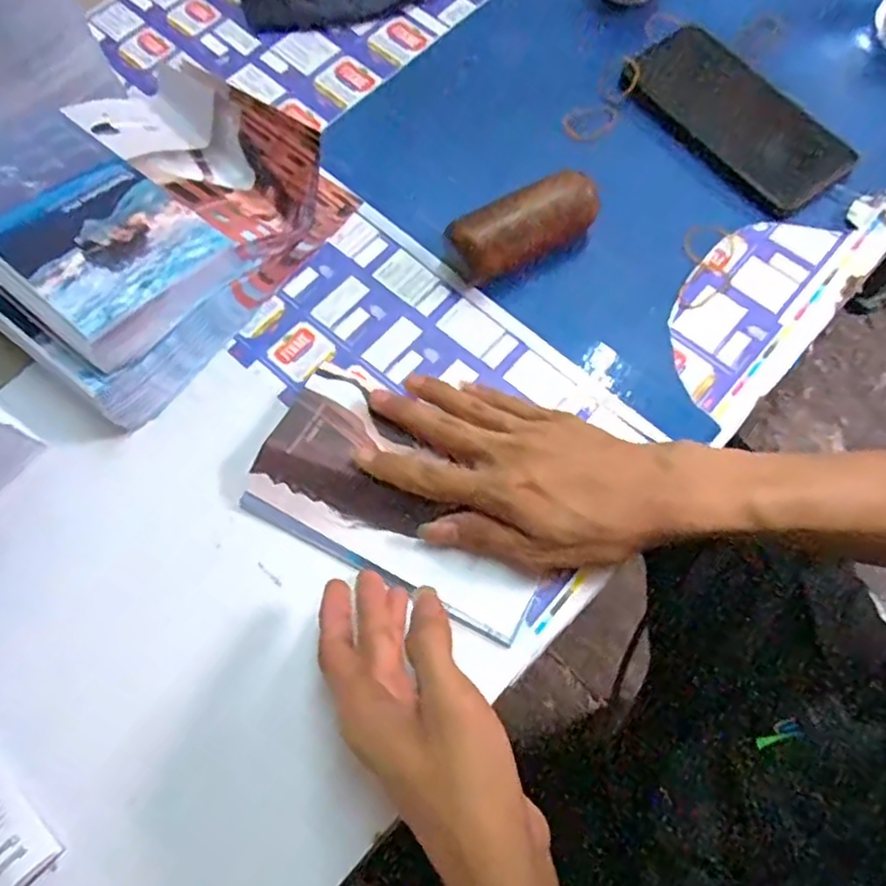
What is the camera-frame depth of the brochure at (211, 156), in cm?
46.6
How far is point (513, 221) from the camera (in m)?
0.420
